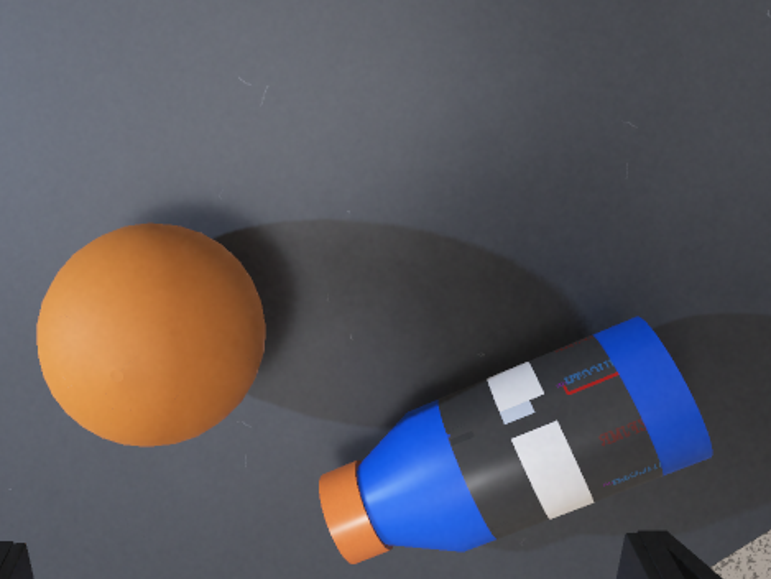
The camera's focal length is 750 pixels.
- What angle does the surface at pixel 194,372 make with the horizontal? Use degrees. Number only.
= 36
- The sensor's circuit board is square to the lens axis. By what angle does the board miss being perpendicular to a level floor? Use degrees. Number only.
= 74
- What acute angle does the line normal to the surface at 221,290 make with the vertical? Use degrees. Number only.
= 65
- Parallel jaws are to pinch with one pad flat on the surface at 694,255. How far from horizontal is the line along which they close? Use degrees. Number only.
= 90
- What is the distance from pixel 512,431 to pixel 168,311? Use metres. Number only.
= 0.105
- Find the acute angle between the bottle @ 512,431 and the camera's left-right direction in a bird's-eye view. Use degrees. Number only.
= 25
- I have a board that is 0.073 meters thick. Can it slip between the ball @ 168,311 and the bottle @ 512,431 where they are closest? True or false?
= false
